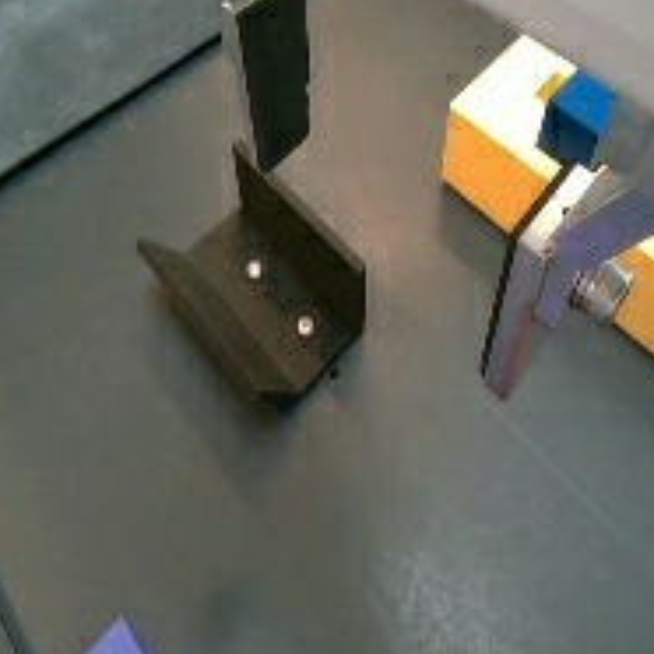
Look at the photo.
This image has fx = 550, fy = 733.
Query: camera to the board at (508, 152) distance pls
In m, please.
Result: 0.362 m.
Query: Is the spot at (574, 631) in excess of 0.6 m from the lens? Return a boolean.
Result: False
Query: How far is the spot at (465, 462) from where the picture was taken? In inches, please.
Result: 12.5 in.
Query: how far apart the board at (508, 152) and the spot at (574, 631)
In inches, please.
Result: 8.8 in.
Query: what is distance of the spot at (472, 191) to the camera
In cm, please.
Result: 40.0 cm.
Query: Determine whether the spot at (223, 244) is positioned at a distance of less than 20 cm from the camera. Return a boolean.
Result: False
